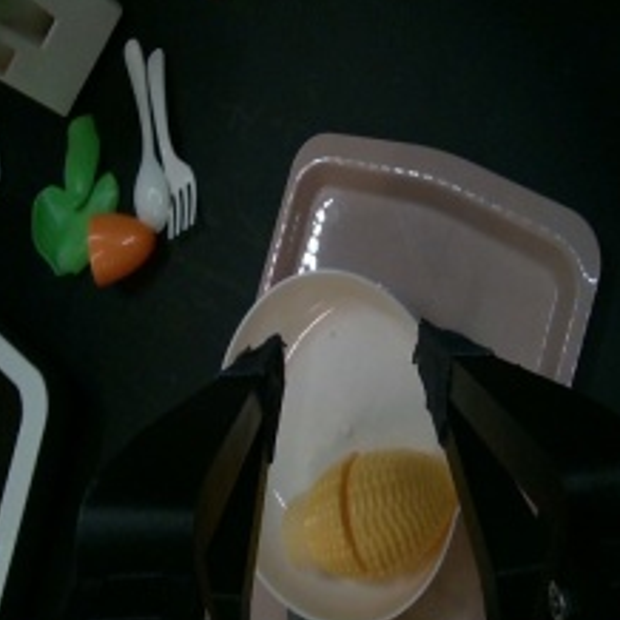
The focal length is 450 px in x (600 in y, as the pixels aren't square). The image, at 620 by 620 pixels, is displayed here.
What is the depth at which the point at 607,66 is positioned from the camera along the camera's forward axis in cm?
19.9

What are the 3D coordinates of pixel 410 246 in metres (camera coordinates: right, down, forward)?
(0.053, -0.025, 0.234)

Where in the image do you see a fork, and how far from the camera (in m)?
[177, 174], 0.304 m

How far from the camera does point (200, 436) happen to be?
0.290 ft

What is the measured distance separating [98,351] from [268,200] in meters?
0.16

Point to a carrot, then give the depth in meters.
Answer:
[112, 243], 0.305 meters

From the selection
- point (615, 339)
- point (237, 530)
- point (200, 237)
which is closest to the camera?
point (237, 530)

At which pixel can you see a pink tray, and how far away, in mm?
(504,248), 211 mm

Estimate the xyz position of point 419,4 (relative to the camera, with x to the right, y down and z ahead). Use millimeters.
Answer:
(61, -129, 245)

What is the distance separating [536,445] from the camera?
0.08 metres

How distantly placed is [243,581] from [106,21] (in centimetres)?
34.9

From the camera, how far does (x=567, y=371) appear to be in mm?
190

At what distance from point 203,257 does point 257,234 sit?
43 mm

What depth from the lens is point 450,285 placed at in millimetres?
222

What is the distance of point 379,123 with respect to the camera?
246 millimetres

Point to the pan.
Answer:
(319,319)

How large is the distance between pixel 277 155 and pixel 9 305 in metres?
0.28

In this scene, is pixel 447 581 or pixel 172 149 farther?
pixel 172 149

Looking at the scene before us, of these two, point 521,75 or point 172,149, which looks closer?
point 521,75

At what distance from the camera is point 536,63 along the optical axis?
0.21 metres

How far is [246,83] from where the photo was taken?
297mm
